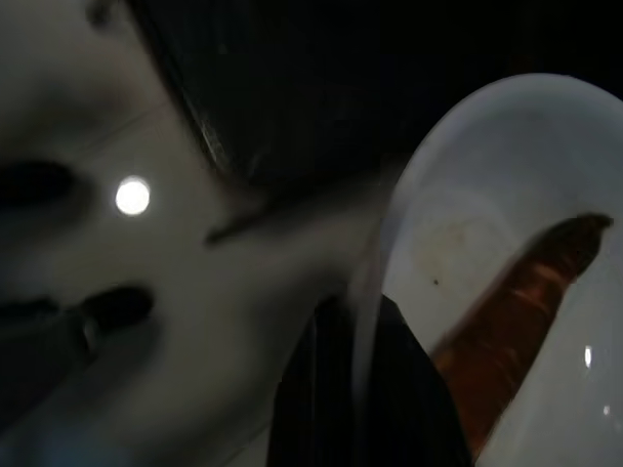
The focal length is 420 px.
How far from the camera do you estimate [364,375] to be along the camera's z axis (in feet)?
0.239

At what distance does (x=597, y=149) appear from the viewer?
13.6cm

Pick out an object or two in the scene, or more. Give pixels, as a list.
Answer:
- plate (499, 276)

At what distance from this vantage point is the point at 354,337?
0.079 metres

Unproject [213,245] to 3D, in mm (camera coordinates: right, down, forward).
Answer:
(-172, 21, 733)

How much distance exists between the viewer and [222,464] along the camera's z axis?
74.4 centimetres

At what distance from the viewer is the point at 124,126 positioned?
690 millimetres

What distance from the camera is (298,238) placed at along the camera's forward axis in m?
0.793

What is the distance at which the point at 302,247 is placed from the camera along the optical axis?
0.796m

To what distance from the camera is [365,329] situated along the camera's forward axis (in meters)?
0.080
